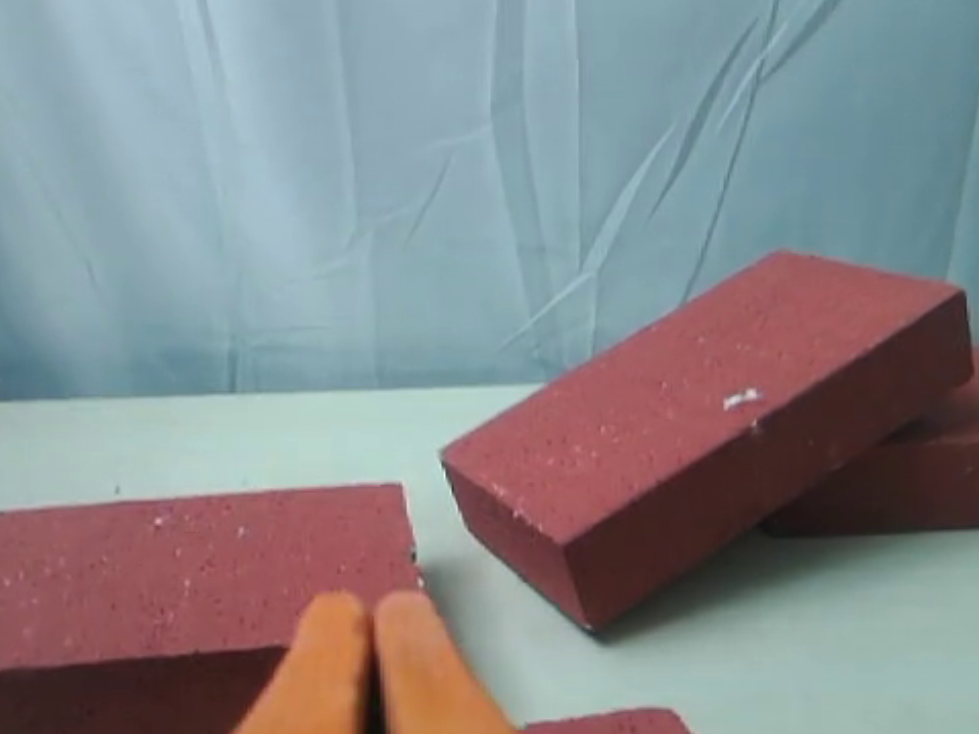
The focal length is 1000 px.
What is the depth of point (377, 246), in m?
0.734
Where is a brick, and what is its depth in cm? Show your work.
Location: (642, 461)
Edges: (496, 555), (917, 278)
Size in the image = sqrt((917 - 496)**2 + (555 - 278)**2) = 504 px
True size ~ 24.8 cm
Distance = focal length * true size / size in the image = 1000 * 24.8 / 504 = 49.2 cm
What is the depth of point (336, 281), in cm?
74.7
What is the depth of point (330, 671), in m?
0.095
